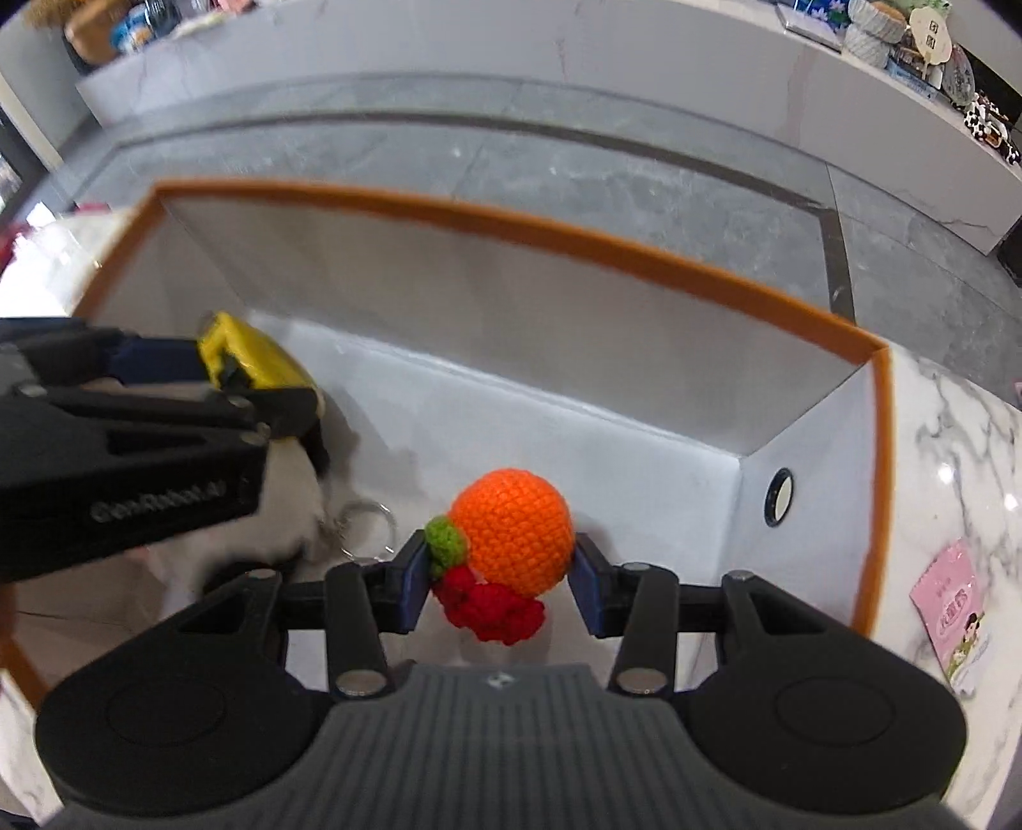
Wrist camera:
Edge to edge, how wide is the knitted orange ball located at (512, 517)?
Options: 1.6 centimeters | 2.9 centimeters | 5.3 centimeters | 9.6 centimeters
2.9 centimeters

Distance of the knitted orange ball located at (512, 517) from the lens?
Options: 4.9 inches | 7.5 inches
4.9 inches

